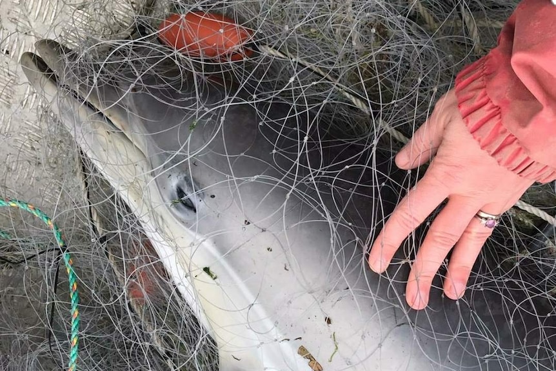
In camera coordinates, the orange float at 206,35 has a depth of 0.62 m.
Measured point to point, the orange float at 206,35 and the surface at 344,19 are 0.12 m apart.
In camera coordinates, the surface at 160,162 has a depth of 0.56 m.
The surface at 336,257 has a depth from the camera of 0.57 m.
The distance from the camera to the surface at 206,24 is 0.62 m.
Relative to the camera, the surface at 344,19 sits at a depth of 0.65 m.
